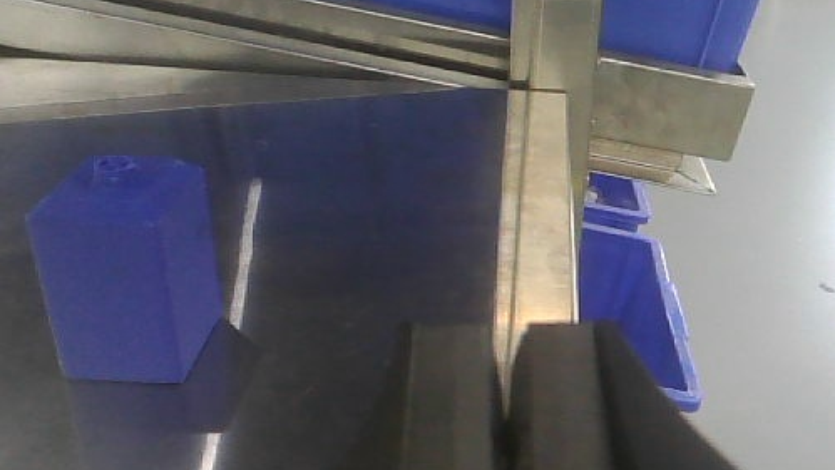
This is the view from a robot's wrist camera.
Q1. If the robot grabbed at the view's centre and missed the small boxy blue plastic block at (122,236), which way should the next attempt move, left or right?
A1. left

Q2. To bring the small boxy blue plastic block at (122,236) to the middle of the view, should the image content be dragged right or left?
A2. right

